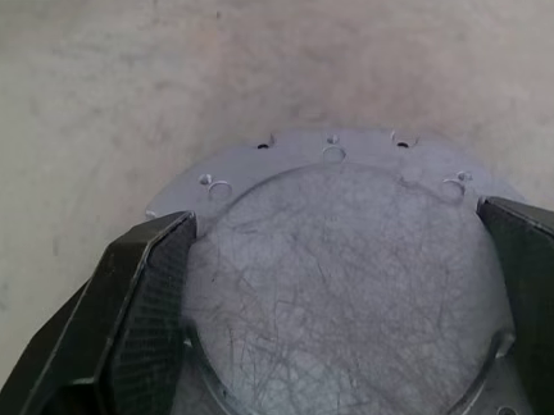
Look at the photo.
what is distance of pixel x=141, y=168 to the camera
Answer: ~5.4 inches
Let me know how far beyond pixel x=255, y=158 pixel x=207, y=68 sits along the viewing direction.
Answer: ~1.6 inches
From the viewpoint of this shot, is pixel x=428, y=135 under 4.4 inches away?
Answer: No
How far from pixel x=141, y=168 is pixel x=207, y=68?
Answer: ~1.6 inches
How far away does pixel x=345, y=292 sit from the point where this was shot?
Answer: ~3.7 inches
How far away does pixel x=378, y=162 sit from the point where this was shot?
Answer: ~4.4 inches
